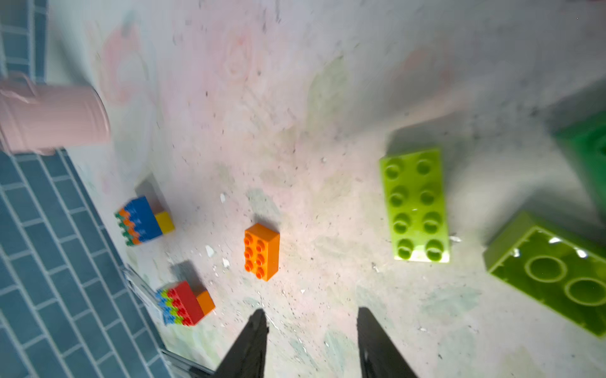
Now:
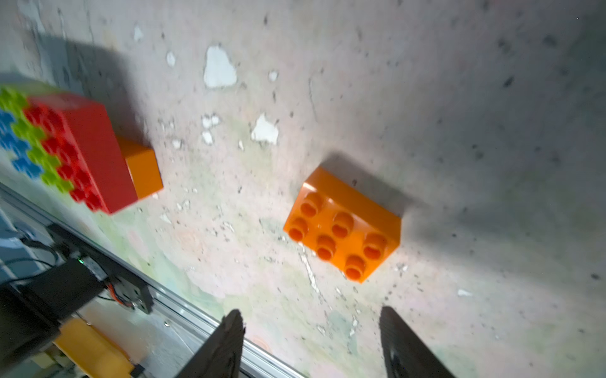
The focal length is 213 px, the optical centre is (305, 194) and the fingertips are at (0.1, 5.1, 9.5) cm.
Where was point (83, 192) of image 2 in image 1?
[185, 319]
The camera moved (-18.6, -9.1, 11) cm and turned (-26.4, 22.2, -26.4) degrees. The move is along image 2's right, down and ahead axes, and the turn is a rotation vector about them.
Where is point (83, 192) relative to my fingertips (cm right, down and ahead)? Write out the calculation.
Same point in image 1: (185, 319)
Lens distortion: small, but non-square pixels can throw off triangulation
Depth by eye ~ 13.7 cm
Right of the camera = (x - centre x) * depth / focal length = (83 - 305) * 13.7 / 213 = -14.3 cm
Down from the camera = (y - centre y) * depth / focal length = (192 - 194) * 13.7 / 213 = -0.1 cm
Offset = (right, down, depth) - fingertips = (-14.3, -0.1, 13.7) - (0.1, 5.1, 9.5) = (-14.4, -5.2, 4.2) cm
Between the fingers? no
